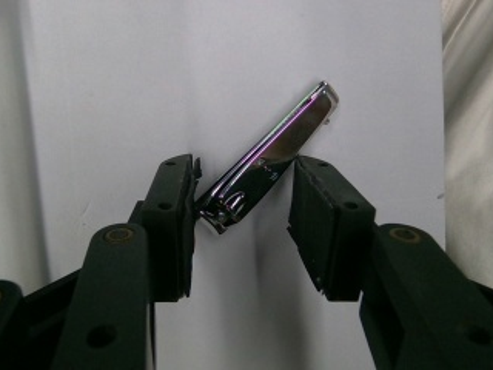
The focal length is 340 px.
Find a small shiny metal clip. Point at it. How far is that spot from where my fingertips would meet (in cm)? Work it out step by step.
Where the fingertips would meet: at (253, 191), depth ~ 11.2 cm
Small shiny metal clip: at (238, 190), depth ~ 10.1 cm
Forward = object depth - fingertip depth = 10.1 - 11.2 = -1.1 cm
Right of the fingertips ~ -0.6 cm
Down from the fingertips ~ 0.0 cm
Total distance = sqrt(forward**2 + right**2 + down**2) = sqrt((-1.1)**2 + (-0.6)**2 + 0.0**2) = 1.3 cm
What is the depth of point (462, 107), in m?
0.17
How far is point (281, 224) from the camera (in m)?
0.11
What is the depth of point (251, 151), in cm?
10.4
